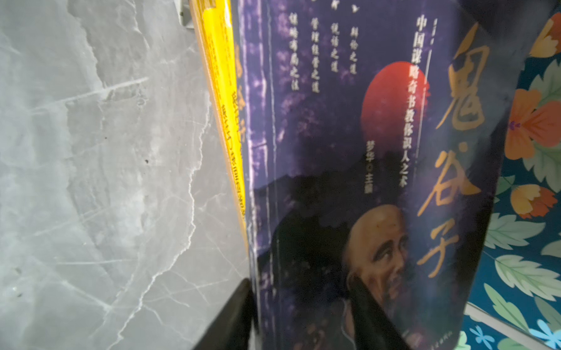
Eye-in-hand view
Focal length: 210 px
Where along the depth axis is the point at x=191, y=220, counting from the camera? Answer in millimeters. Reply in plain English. Somewhere near 151 mm.
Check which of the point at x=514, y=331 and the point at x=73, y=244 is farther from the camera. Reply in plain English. It would be the point at x=514, y=331.
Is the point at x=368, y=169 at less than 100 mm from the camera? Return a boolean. true
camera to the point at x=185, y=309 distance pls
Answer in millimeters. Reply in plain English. Somewhere near 158 mm.
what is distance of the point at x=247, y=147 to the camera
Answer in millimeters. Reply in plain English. About 63 mm.
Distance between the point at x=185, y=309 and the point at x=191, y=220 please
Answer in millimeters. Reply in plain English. Roughly 61 mm.
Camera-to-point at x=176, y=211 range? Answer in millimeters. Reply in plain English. I'd estimate 146 mm.
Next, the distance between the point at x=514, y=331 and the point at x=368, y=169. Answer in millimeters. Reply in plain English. That's roughly 244 mm.
